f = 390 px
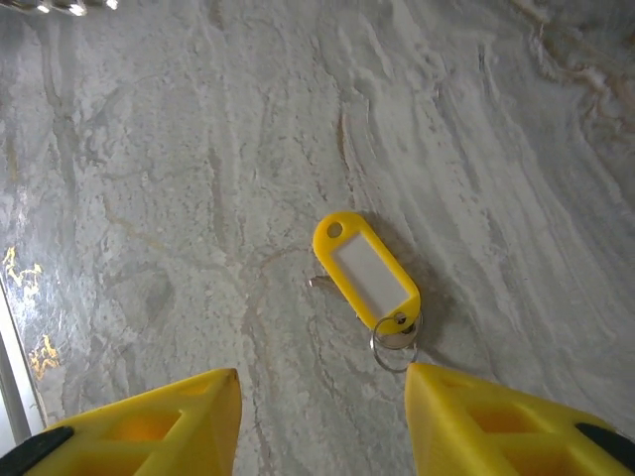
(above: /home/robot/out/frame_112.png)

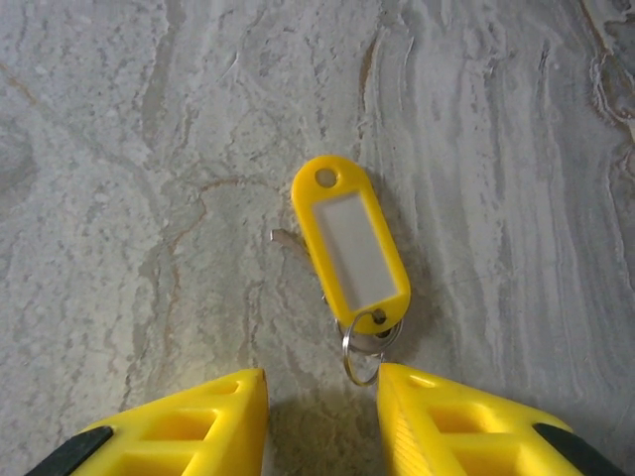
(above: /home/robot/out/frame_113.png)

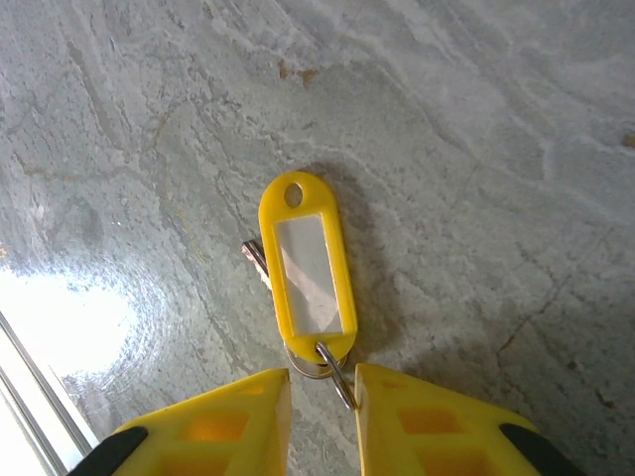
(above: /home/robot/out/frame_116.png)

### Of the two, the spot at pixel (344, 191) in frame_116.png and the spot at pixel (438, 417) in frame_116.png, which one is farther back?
The spot at pixel (344, 191) in frame_116.png.

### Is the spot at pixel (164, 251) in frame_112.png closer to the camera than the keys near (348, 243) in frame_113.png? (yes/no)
No.

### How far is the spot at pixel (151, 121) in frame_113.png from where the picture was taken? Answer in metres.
0.103 m.

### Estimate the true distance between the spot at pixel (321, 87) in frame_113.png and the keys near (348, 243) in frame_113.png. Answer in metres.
0.046 m.

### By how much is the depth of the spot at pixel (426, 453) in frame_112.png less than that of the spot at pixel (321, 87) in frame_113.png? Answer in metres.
0.032 m.

